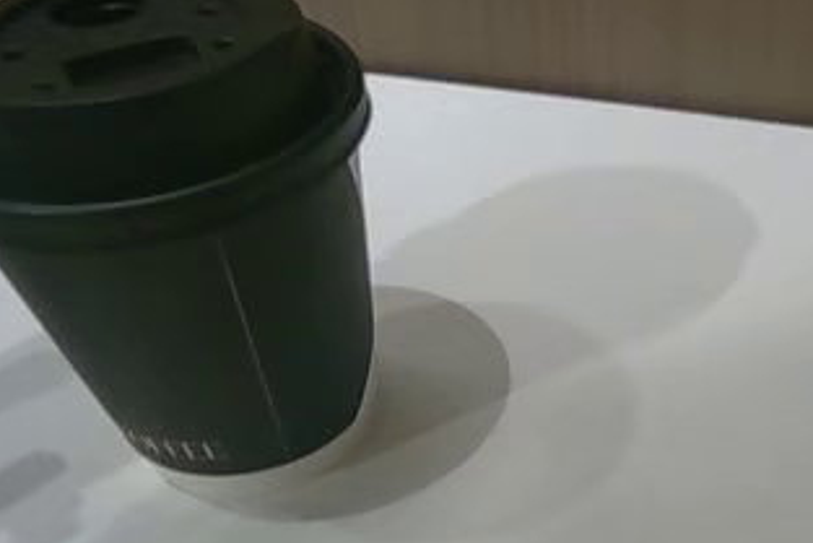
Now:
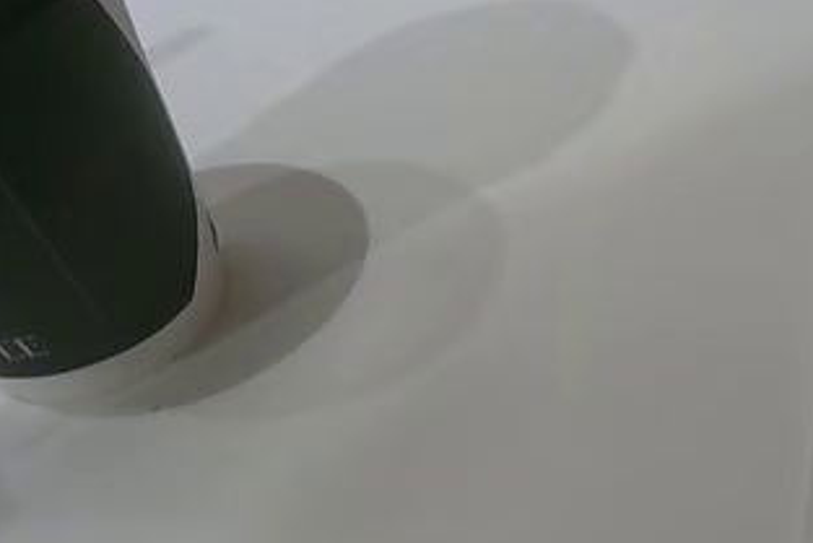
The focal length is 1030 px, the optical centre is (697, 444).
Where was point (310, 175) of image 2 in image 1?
[456, 306]
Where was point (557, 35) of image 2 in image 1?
[687, 203]
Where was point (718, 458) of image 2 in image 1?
out of view
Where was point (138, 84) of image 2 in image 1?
[357, 234]
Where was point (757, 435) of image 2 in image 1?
out of view
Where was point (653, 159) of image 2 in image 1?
[774, 341]
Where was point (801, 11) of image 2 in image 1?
out of view
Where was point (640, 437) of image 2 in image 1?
out of view
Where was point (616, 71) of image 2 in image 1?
[742, 248]
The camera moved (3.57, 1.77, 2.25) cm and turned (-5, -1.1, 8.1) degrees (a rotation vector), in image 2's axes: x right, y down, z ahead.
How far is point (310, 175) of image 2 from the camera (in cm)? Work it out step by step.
In image 1: (456, 306)
Lens distortion: small
Corrected for the turn = (456, 306) rotated by (5, 1.1, -8.1) degrees = (450, 249)
Disparity in x = 450 − 310 = 140 px
Pixels from centre = 450 − 697 = -247 px
Depth = (focal length × move right − pixels from centre × move ahead) / disparity = (1030 × 3.57 − (-247) × 2.25) / 140 = (3677.1 − (-555.75)) / 140 = 4232.85 / 140 = 30.2 cm
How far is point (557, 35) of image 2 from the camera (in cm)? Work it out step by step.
In image 1: (687, 203)
Lens distortion: small
Corrected for the turn = (687, 203) rotated by (5, 1.1, -8.1) degrees = (666, 109)
Disparity in x = 666 − 557 = 109 px
Pixels from centre = 666 − 697 = -31 px
Depth = (focal length × move right − pixels from centre × move ahead) / disparity = (1030 × 3.57 − (-31) × 2.25) / 109 = (3677.1 − (-69.75)) / 109 = 3746.85 / 109 = 34.4 cm
